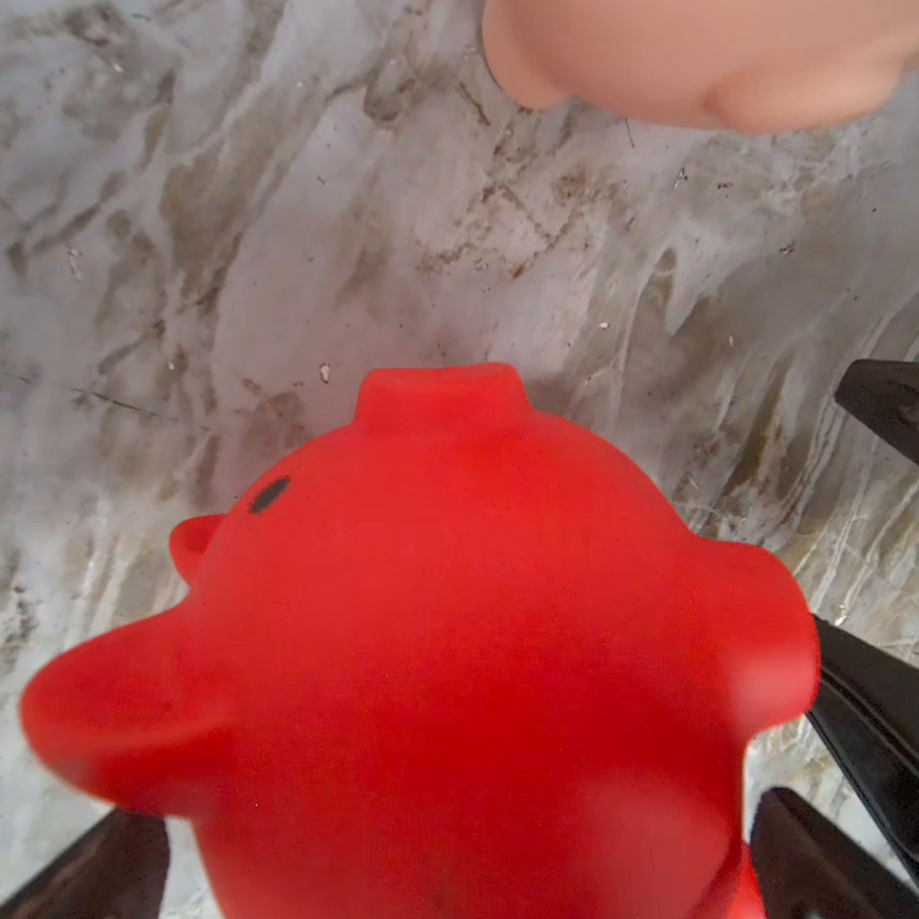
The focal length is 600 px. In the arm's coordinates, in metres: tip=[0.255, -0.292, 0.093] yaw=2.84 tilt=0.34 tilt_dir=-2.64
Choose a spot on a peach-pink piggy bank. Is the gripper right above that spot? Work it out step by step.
Peach-pink piggy bank: at (759, 31)
Going straight down, the gripper lands at: (462, 823)
Gap right in the image ≈ 0.045 m
Gap up in the image ≈ 0.109 m
Image right, in the arm's axes = (cos(yaw), sin(yaw)) = (cos(2.84), sin(2.84)) = (-0.955, 0.297)
Image up, in the arm's axes = (-sin(yaw), cos(yaw)) = (-0.297, -0.955)
Move = gap right × image right + gap up × image up = 0.045 × (-0.955, 0.297) + 0.109 × (-0.297, -0.955) = (-0.075, -0.091) m
New position = tip + move = (0.255, -0.292) + (-0.075, -0.091) = (0.180, -0.383) m
Distance to move = √((-0.075)² + (-0.091)²) = 0.118 m
Lined up (within 0.02 m)? 0.118 ≥ 0.02, so no
